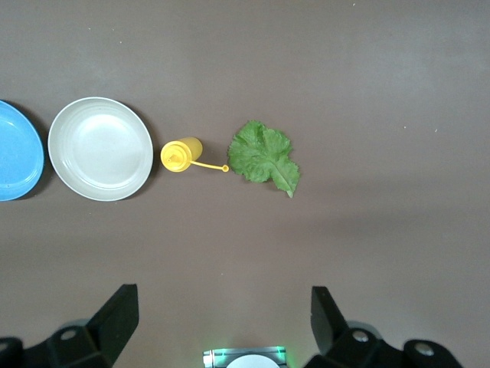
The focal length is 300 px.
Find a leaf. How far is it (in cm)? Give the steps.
Location: (259, 149)
Edges: (232, 141), (299, 170)
Size in the image = sqrt((299 - 232)**2 + (170 - 141)**2) = 73 px
Actual size ~ 14.4 cm
Distance = focal length * actual size / size in the image = 300 * 14.4 / 73 = 59.2 cm
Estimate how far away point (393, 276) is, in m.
0.664
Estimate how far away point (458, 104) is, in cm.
58.0
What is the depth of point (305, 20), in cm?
53.8
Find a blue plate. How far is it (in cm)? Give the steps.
Location: (21, 147)
Edges: (22, 114), (22, 195)
Size in the image = 195 - 114 = 81 px
Actual size ~ 15.4 cm
Distance = focal length * actual size / size in the image = 300 * 15.4 / 81 = 57.0 cm
